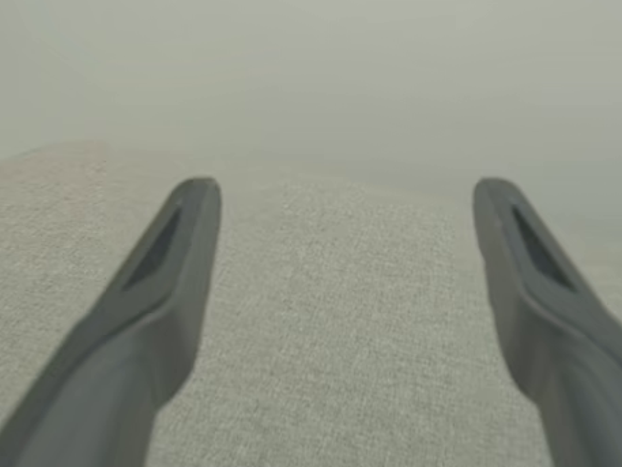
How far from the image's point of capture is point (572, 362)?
71 mm

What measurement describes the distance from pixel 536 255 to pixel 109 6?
0.82 m

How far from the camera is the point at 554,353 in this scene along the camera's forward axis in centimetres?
7.4

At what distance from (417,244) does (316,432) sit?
0.16 meters

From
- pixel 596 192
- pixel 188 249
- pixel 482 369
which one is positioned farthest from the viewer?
pixel 596 192

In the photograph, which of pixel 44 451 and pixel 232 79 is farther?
pixel 232 79

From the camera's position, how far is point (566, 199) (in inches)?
29.62

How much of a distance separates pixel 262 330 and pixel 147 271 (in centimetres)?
24.5

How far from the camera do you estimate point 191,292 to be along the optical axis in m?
0.09

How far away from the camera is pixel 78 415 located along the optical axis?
0.07m

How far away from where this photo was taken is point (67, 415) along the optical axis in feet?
0.23

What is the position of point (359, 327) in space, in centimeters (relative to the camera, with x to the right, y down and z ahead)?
(2.4, 4.6, 33.7)

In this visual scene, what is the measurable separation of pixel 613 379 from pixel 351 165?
752mm

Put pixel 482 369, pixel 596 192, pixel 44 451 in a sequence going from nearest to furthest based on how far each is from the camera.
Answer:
pixel 44 451, pixel 482 369, pixel 596 192

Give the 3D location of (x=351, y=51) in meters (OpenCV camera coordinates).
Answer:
(0.046, -0.208, 0.745)

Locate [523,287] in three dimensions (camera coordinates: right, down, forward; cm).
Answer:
(2.5, 0.7, 8.0)

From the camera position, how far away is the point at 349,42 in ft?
2.43

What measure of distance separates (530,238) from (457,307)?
0.904ft

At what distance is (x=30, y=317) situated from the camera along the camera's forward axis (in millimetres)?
331

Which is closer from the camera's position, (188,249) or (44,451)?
(44,451)

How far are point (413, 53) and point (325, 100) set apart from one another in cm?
12.0

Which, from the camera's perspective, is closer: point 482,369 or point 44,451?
point 44,451

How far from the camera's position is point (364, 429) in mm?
283
